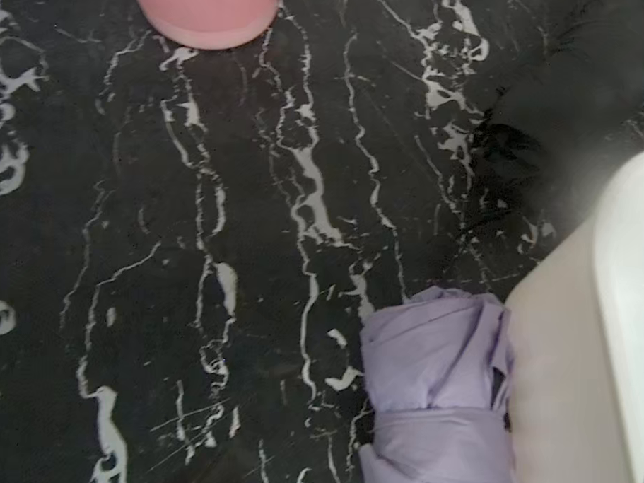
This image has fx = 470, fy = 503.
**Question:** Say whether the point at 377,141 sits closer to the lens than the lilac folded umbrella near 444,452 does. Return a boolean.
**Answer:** false

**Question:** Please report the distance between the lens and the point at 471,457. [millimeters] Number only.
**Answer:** 197

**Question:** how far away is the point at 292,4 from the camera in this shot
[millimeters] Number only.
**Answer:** 325

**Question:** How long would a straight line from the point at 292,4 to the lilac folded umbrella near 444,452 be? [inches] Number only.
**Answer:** 10.8

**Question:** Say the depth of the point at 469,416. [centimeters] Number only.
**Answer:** 20.0

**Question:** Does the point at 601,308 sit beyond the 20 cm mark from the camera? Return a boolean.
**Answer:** false

